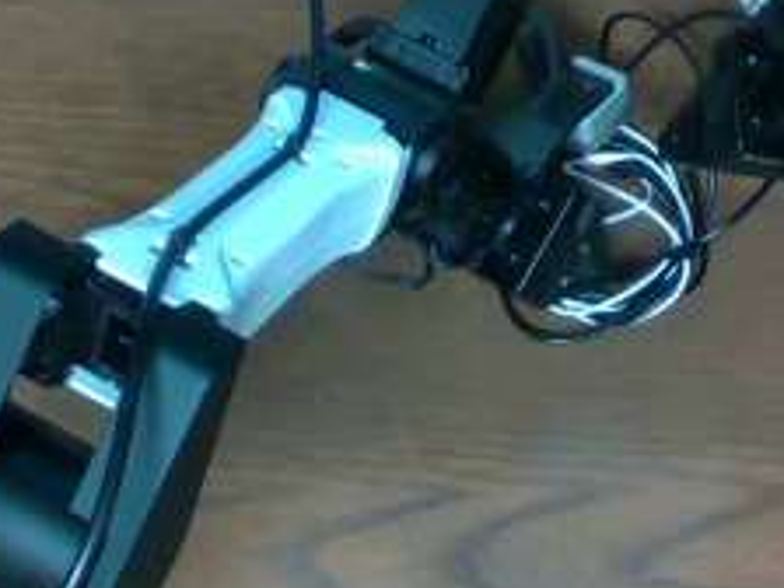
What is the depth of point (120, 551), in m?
0.51
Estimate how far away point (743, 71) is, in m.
0.80
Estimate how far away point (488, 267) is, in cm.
83.3
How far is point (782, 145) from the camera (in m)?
0.81
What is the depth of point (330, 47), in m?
0.71
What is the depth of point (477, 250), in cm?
82.5
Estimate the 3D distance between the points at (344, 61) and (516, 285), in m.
0.18
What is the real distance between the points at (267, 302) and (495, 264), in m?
0.26
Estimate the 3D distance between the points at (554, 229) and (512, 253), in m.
0.03
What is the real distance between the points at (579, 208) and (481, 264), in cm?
6.1
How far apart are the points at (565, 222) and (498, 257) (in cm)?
4.2
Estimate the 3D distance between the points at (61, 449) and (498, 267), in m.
0.34
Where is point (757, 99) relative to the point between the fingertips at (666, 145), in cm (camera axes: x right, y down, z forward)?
2.5, -1.3, -10.1
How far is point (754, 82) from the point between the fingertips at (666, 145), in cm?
10.5
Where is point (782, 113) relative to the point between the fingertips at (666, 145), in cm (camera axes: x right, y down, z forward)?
3.7, -0.6, -10.2
